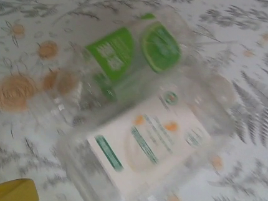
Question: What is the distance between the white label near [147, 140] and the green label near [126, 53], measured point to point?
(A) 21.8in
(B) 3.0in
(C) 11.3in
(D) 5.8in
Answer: B

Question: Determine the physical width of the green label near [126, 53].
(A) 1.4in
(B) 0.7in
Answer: A

